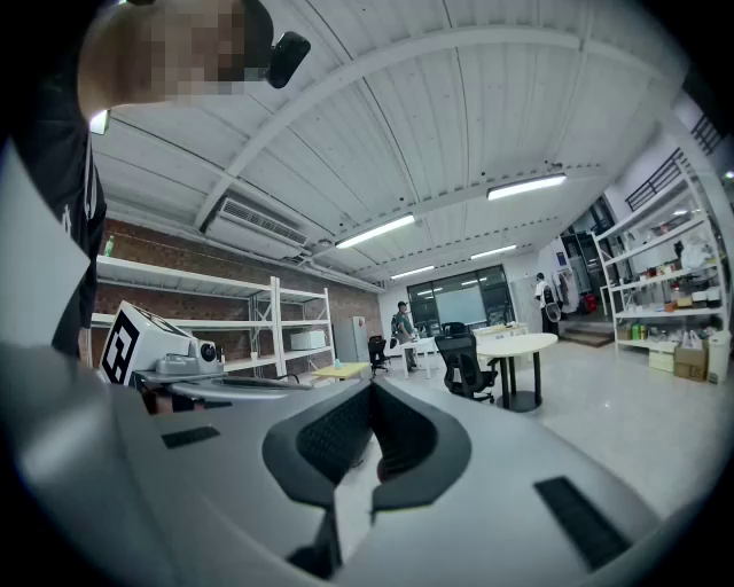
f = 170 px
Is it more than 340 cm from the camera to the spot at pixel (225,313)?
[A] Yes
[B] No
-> [B]
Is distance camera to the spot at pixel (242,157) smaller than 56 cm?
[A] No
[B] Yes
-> [A]
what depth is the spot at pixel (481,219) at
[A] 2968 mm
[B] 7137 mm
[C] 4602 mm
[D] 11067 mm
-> [A]
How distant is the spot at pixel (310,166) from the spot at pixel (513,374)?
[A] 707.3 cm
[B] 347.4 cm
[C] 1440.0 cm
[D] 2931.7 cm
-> [B]
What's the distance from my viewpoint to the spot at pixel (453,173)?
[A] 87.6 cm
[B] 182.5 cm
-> [B]
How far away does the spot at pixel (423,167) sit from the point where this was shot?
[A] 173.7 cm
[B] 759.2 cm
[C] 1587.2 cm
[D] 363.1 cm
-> [A]
